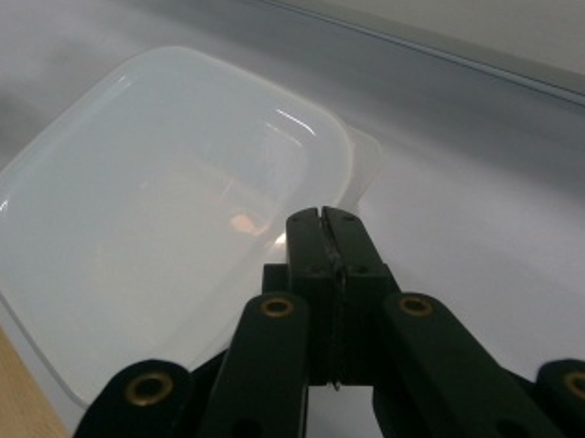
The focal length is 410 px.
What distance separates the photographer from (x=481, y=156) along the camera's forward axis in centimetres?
18.3

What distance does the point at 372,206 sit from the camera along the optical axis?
185 mm

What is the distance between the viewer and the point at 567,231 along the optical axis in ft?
0.523

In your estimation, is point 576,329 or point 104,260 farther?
point 104,260

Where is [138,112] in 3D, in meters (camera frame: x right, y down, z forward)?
(-0.089, -0.062, 0.232)

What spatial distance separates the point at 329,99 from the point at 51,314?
178 mm

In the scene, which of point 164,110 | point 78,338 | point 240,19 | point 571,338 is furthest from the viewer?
point 240,19

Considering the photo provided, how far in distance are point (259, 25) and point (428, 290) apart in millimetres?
203

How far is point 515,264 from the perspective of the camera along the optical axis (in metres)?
0.158

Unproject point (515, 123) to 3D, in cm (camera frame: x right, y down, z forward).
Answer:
(10.3, -4.4, 18.7)

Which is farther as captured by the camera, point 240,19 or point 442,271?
point 240,19

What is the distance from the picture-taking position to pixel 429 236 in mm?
172

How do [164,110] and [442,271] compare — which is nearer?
[442,271]

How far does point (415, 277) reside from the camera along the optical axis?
0.165 meters

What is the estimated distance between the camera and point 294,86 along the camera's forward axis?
0.760 feet

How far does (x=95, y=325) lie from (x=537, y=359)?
0.181 m

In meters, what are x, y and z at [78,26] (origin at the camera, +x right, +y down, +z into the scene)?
(-0.174, -0.156, 0.322)

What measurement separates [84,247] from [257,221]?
0.089 meters

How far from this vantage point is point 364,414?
5.78 inches

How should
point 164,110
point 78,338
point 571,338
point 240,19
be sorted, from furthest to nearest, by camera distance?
point 240,19 → point 164,110 → point 78,338 → point 571,338

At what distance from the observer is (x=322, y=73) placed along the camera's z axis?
23.1 centimetres

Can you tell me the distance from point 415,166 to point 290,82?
0.300ft
